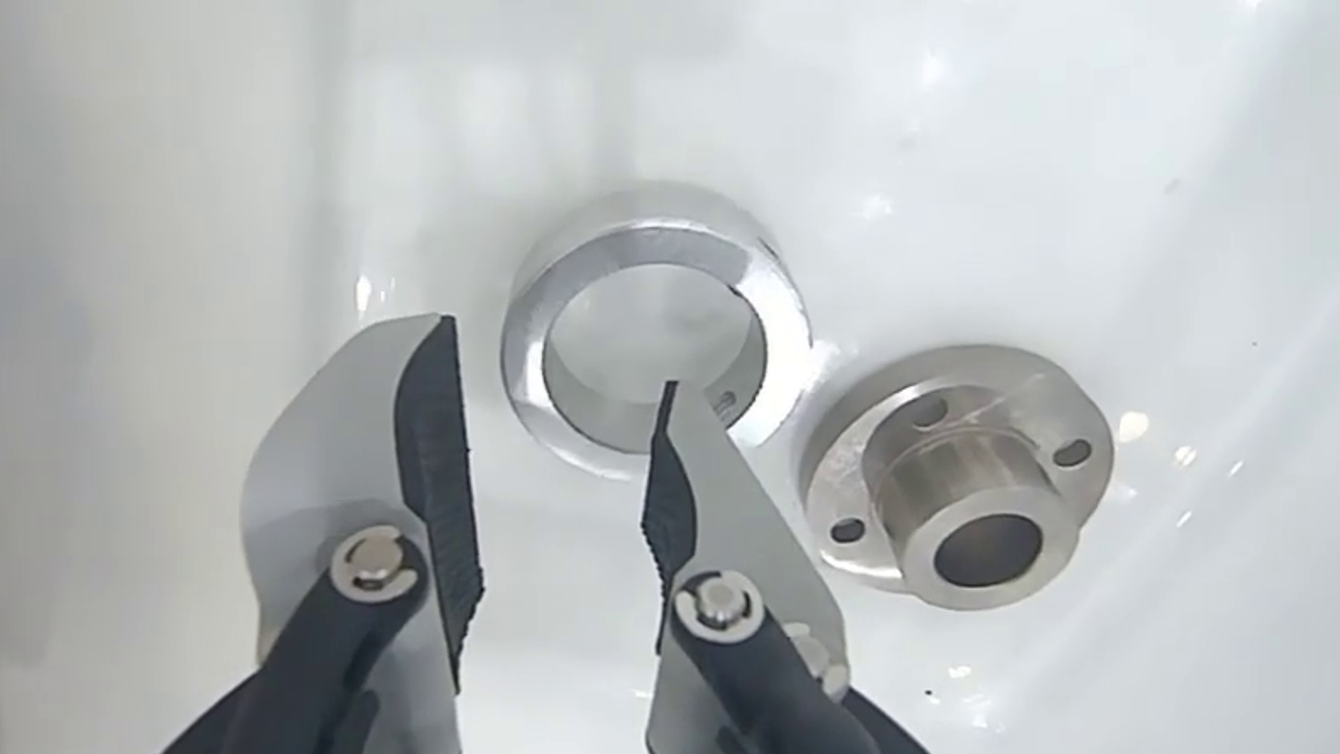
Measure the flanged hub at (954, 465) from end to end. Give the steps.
Actual size ≈ 4.8 cm
Edges: (897, 592), (1007, 348)
Size in pixels = √((1007 − 897)² + (592 − 348)²) = 268 px
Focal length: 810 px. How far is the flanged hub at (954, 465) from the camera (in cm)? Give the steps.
Depth = focal length × actual size ÷ size in pixels = 810 × 4.8 ÷ 268 = 14.5 cm
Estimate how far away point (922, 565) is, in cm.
14.5
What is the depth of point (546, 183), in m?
0.132
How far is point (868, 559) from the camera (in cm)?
16.2
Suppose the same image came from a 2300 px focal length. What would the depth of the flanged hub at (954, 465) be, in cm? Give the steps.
Depth = focal length × actual size ÷ size in pixels = 2300 × 4.8 ÷ 268 = 41.2 cm
